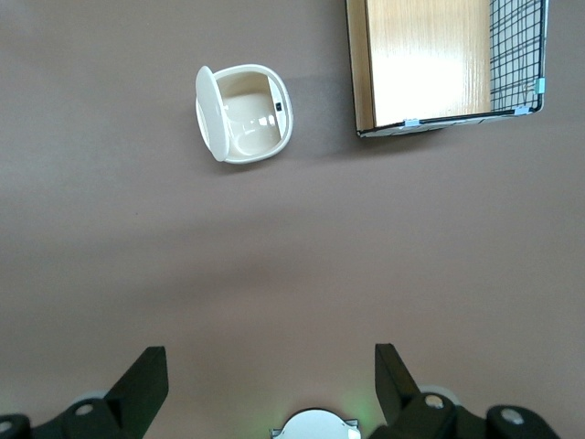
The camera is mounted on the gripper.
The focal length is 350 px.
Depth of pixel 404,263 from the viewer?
About 68.0 centimeters

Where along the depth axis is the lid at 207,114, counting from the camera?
About 47.6 centimeters

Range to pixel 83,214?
About 66.0 centimeters

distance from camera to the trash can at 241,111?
About 61.9 centimeters

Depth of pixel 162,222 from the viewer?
About 66.4 centimeters

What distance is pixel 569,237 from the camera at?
About 67.1 centimeters

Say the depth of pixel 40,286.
About 68.8 centimeters

